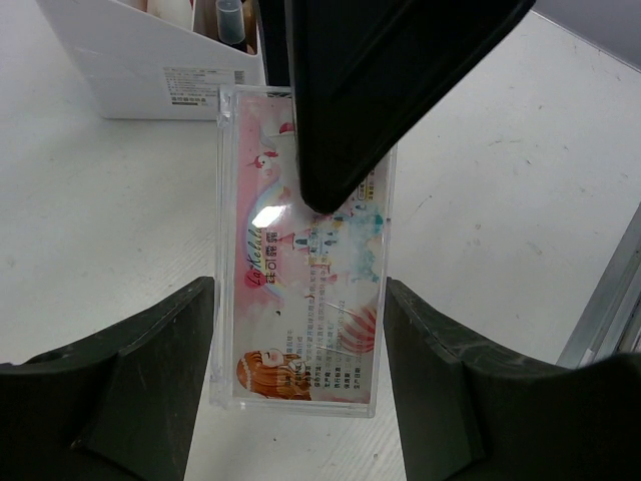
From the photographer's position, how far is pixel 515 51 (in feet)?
1.494

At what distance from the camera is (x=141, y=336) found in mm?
90

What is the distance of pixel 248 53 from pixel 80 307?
23.5cm

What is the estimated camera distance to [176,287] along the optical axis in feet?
0.947

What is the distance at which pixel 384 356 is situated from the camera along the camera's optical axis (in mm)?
282

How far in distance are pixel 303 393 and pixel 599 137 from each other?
1.426 ft

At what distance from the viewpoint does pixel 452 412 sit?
7.3 centimetres

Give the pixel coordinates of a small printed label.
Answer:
(205, 84)

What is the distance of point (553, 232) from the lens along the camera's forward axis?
1.137 feet

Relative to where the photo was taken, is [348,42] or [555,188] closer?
[348,42]

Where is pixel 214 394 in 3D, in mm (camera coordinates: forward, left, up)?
(146, 36, -56)

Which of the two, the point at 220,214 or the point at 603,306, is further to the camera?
the point at 603,306

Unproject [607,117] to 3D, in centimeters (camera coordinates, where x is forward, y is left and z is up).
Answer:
(42.1, -31.9, 13.7)

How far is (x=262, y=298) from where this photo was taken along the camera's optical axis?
0.137m

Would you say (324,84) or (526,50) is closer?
(324,84)

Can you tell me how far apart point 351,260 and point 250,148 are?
2.03 inches

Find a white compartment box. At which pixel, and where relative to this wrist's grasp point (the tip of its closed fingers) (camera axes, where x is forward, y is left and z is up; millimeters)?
[131,65], offset (148, 133, 153)

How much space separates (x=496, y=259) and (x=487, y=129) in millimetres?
146

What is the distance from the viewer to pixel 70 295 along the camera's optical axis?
10.92 inches
